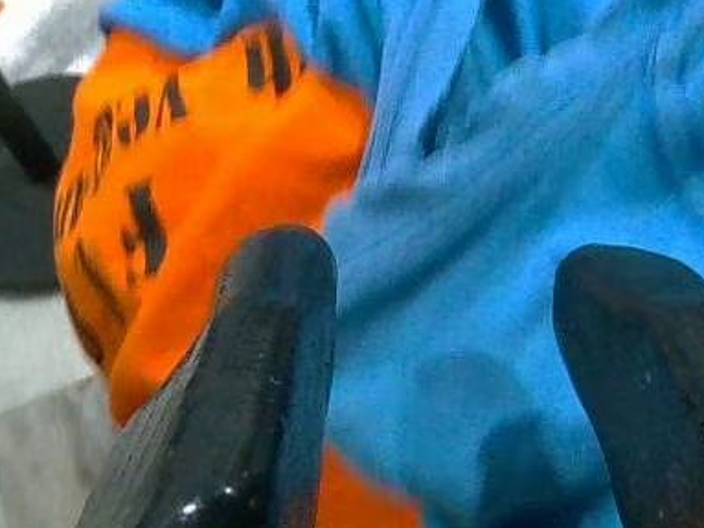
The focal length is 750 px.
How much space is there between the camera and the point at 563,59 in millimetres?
157

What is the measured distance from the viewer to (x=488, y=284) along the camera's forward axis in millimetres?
141

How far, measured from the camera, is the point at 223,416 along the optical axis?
0.215ft

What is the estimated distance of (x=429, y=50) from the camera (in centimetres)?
16.6

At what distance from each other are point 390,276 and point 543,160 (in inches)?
1.53

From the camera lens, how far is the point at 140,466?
65mm

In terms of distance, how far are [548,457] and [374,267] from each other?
48mm

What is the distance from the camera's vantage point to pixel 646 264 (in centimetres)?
9.0

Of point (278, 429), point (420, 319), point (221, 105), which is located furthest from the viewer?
point (221, 105)

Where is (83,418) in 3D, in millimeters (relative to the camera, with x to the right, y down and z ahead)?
(-267, 154, 778)

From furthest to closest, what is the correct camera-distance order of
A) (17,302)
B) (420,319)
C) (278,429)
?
(17,302) > (420,319) > (278,429)

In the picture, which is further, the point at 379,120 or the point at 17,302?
the point at 17,302

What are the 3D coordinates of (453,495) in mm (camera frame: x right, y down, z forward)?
(18, 41, 133)

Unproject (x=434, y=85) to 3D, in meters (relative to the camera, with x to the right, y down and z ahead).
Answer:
(0.018, -0.040, 0.163)

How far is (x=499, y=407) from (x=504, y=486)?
0.01 m

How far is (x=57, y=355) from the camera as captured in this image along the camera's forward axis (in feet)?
2.65

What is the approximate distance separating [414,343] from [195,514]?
0.284 ft

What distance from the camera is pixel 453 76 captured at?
169 mm

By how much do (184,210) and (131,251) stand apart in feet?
0.08

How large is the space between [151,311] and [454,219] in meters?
0.10

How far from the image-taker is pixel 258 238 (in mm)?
97

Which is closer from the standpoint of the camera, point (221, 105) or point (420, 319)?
point (420, 319)
